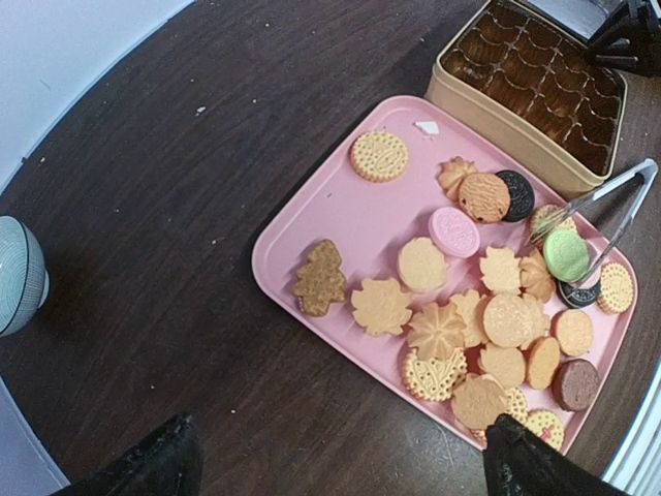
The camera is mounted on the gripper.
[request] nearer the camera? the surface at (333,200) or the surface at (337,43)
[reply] It looks like the surface at (333,200) is nearer.
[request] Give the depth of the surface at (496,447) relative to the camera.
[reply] Maybe 0.084 m.
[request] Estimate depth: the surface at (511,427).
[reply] 0.079 m, roughly.
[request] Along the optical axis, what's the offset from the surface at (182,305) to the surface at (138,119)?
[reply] 0.047 m behind.
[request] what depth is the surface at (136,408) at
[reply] 0.235 m or so.
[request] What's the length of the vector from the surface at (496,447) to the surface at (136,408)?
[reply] roughly 0.270 m
